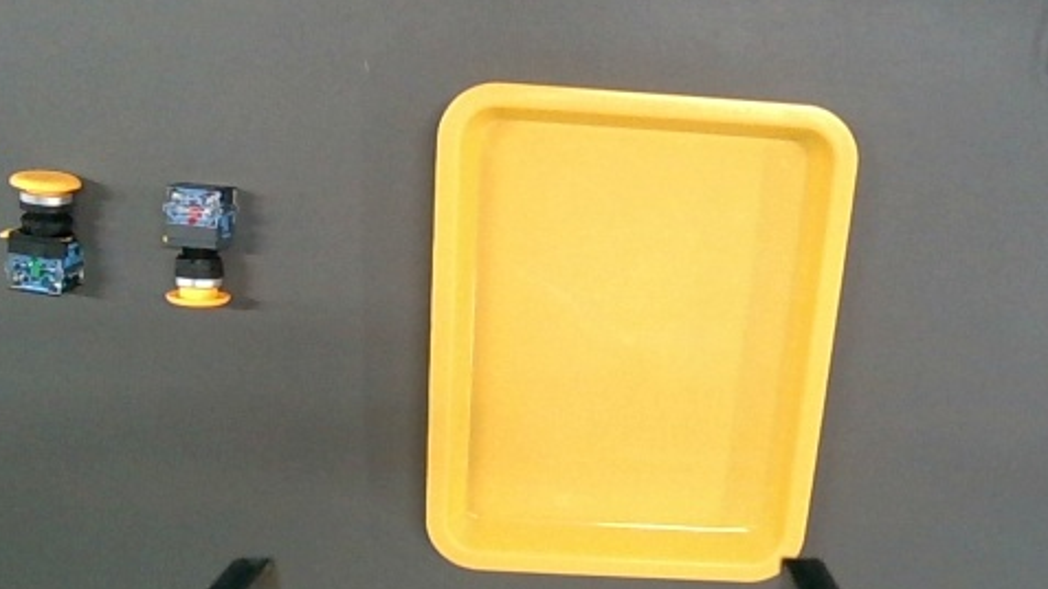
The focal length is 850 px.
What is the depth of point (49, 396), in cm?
59.1
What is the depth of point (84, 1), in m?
0.532
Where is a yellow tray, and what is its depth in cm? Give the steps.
Location: (642, 247)
Edges: (616, 573), (651, 95)
Size in the image = sqrt((651 - 616)^2 + (573 - 95)^2) = 479 px
Actual size ≈ 33.0 cm
Distance from the camera = focal length * actual size / size in the image = 850 * 33.0 / 479 = 58.6 cm
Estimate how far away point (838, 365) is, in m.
0.596
